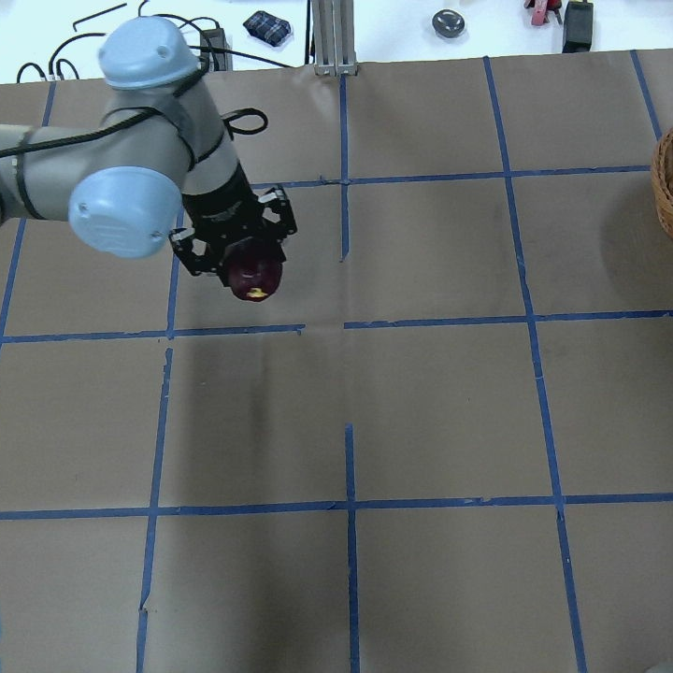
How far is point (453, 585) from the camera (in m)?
0.742
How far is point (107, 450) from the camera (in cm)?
83.2
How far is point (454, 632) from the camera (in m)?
0.720
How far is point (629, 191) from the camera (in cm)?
94.5
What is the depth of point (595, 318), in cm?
86.8
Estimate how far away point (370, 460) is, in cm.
80.4
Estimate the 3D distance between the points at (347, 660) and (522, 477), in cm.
29.2
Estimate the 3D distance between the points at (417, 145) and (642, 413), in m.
0.501
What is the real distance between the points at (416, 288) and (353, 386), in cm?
16.7
